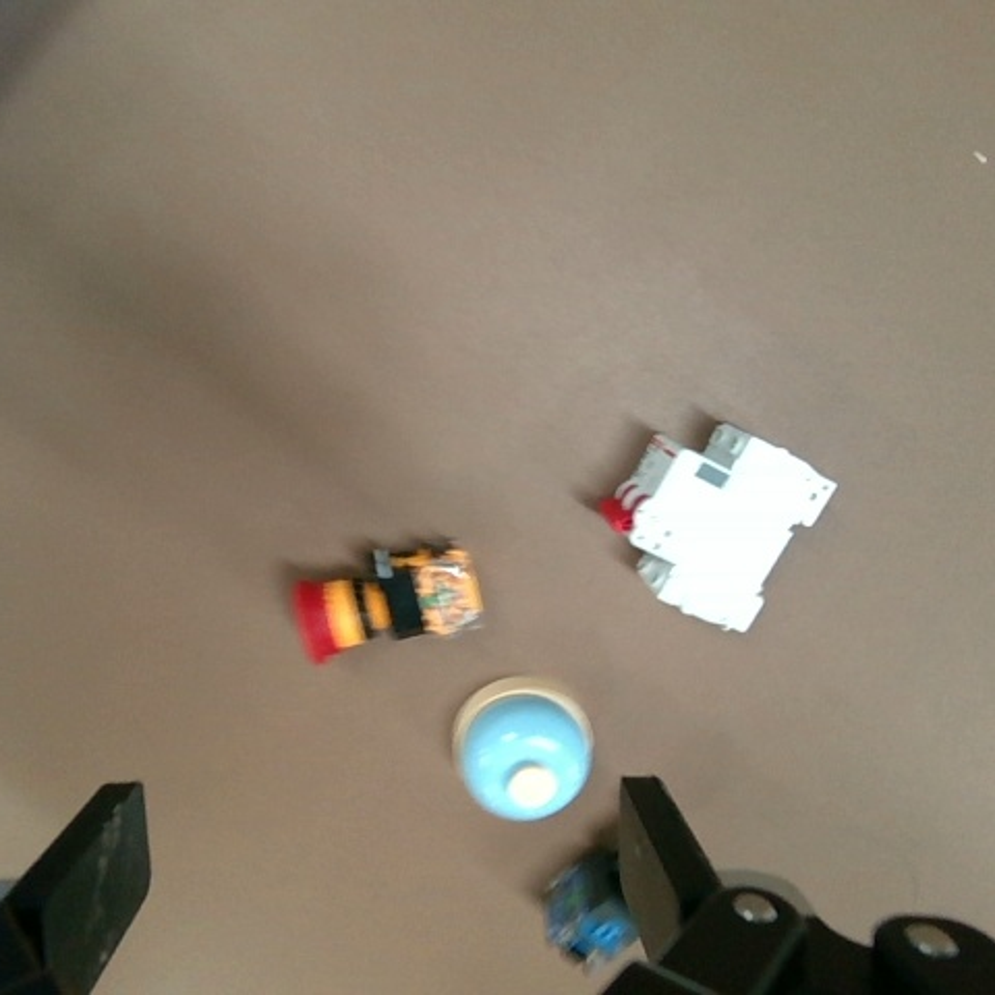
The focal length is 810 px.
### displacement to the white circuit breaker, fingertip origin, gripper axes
right 4.9 inches, up 1.3 inches and forward 6.6 inches

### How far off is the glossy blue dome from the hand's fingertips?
7.9 inches

